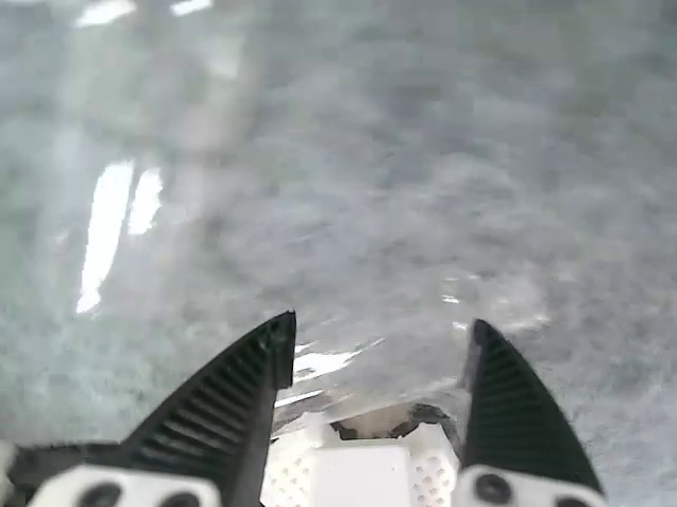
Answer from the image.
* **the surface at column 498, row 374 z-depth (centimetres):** 11
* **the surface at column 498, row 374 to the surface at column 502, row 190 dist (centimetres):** 7
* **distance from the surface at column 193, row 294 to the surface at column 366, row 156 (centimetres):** 9
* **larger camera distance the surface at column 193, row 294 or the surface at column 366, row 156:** surface at column 193, row 294
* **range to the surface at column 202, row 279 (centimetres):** 18
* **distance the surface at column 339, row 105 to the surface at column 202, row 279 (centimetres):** 9
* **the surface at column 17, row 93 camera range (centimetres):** 15
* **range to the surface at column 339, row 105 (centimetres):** 14
